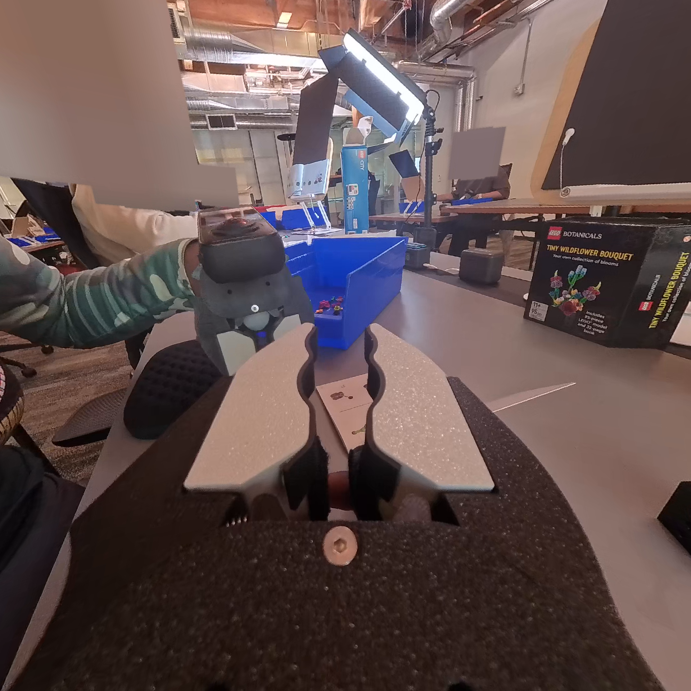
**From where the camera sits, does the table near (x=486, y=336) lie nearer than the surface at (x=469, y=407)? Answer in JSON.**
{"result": false}

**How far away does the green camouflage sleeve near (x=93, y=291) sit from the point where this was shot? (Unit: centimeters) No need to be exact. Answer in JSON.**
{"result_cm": 32}

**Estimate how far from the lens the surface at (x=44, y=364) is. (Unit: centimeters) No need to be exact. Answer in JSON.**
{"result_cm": 211}

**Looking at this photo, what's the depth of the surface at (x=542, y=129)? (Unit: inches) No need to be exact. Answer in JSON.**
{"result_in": 159}

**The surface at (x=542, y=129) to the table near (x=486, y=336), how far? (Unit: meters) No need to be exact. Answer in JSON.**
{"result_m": 5.36}

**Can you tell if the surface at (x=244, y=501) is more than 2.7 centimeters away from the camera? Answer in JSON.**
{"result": true}

